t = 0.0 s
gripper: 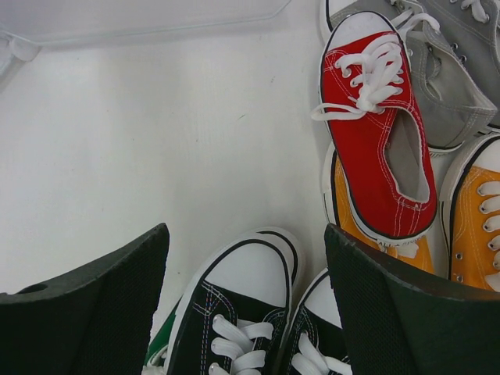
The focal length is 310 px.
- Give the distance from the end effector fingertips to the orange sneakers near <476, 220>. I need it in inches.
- 9.5 inches.
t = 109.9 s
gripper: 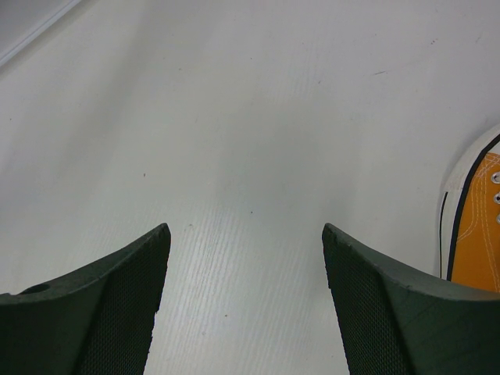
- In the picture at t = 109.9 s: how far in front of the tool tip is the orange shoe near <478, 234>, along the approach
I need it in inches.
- The orange shoe near <478, 234> is 1.8 inches ahead.
